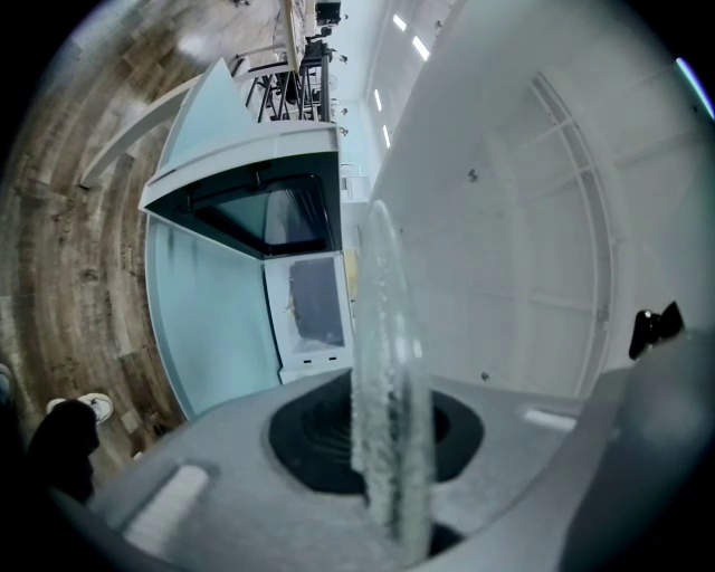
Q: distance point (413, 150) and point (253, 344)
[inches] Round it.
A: That's roughly 161 in.
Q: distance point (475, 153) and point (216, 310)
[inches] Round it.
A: That's roughly 143 in.
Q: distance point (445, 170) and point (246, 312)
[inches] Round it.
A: That's roughly 152 in.
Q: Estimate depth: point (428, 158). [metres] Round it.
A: Around 2.90 m.
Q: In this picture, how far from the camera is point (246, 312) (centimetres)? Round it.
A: Maybe 39 cm.
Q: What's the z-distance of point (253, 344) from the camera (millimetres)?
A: Point (253, 344) sits about 385 mm away.
